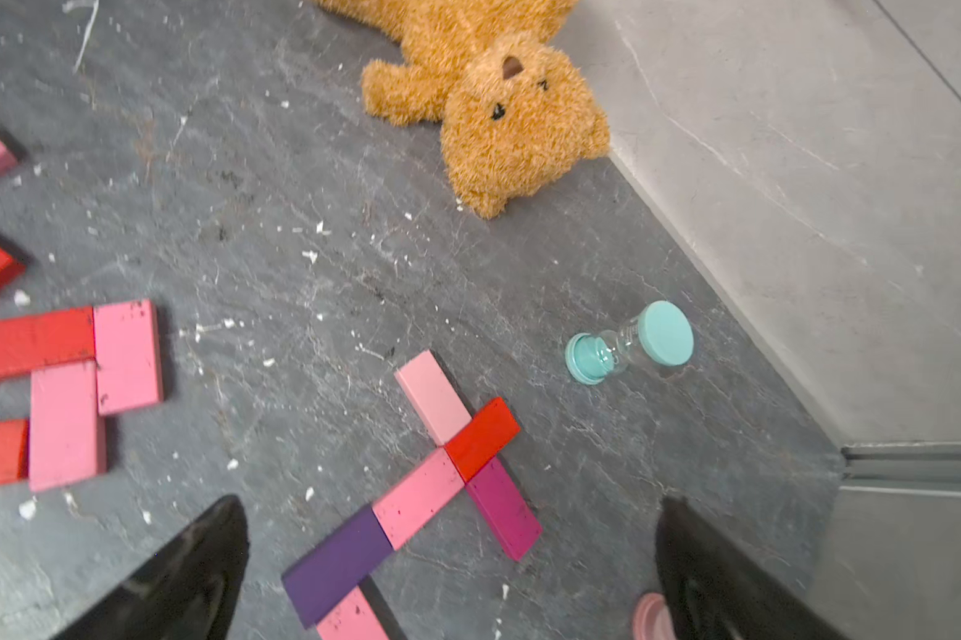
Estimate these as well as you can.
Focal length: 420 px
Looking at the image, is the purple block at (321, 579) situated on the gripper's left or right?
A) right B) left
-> B) left
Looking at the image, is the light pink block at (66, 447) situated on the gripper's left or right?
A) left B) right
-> A) left
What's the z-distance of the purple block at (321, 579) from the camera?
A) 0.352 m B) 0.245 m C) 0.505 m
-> B) 0.245 m
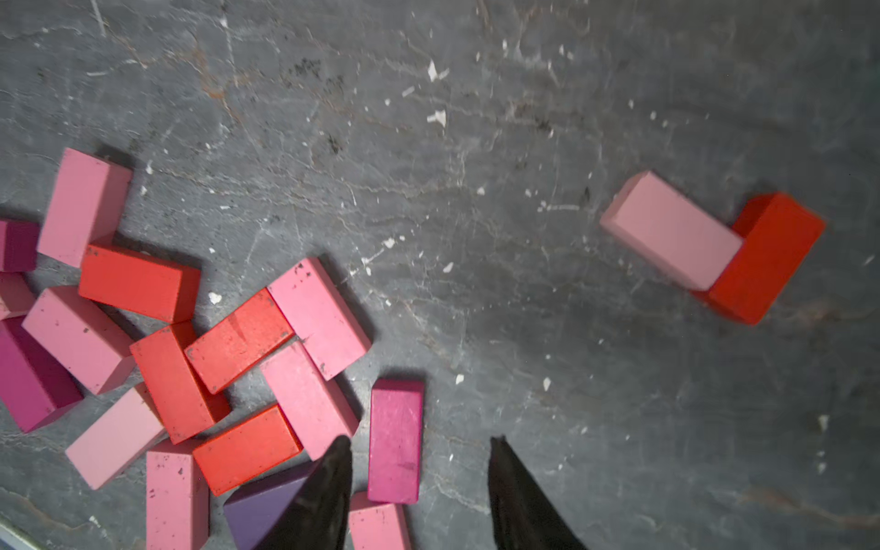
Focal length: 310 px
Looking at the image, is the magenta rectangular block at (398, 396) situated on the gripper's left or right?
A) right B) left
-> B) left
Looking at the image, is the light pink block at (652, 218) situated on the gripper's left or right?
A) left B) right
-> B) right
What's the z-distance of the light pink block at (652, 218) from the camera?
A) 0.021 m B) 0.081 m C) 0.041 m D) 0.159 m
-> D) 0.159 m
